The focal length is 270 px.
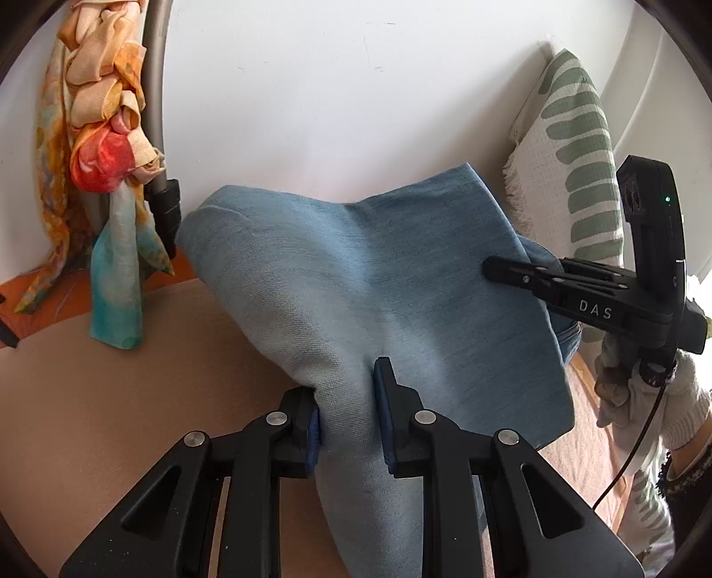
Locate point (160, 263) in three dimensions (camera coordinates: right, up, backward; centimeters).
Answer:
(-13.5, 2.2, -15.9)

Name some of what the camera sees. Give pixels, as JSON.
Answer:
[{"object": "green-striped white cushion", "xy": [574, 147]}, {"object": "orange scarf", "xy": [106, 147]}]

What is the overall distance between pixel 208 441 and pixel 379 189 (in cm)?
36.4

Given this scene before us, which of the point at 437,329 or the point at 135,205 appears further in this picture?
the point at 437,329

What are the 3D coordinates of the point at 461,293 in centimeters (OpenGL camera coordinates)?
(7.8, 0.1, -18.3)

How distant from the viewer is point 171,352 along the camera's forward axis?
157 millimetres

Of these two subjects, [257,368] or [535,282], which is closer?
[535,282]

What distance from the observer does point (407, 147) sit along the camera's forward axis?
32.2 cm

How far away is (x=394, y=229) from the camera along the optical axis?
199 millimetres

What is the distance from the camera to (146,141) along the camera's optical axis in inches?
3.59

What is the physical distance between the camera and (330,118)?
239mm

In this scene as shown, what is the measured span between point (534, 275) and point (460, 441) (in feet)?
0.430

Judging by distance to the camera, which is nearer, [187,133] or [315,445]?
[315,445]

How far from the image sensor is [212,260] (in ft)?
0.382

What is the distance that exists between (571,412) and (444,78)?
37.5cm

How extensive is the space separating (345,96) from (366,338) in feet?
0.781

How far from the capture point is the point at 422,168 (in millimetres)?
370

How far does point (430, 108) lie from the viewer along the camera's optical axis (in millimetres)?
281
